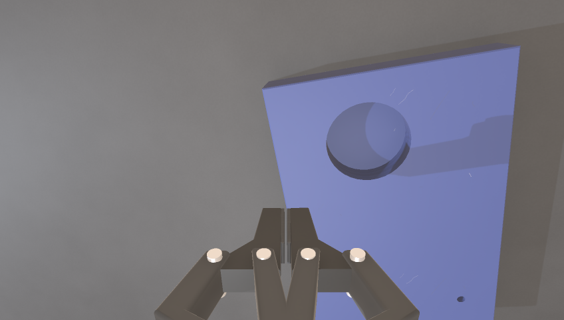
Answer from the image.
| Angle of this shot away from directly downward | 25 degrees |
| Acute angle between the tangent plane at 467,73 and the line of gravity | 90 degrees |
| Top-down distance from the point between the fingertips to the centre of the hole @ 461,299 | 109 millimetres |
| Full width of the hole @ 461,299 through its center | 4 millimetres |
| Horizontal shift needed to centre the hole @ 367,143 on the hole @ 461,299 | 102 millimetres |
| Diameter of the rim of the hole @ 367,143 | 36 millimetres |
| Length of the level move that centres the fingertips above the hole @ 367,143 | 40 millimetres |
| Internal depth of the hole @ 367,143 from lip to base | 11 millimetres |
